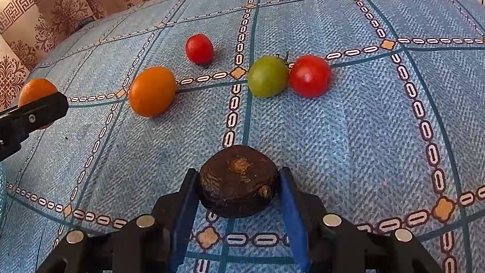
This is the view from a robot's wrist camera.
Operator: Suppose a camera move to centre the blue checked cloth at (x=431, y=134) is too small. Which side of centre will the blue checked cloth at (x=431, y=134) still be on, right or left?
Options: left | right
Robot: right
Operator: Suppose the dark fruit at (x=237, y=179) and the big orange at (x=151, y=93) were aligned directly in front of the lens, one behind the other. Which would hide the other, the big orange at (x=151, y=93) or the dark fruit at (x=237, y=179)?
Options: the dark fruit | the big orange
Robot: the dark fruit
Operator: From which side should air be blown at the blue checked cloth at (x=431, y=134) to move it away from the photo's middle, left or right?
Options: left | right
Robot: left
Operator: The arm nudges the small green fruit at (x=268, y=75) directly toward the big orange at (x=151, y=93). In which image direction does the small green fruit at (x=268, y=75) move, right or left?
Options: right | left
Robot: left
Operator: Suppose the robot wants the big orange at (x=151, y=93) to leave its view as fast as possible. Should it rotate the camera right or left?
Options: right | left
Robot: right
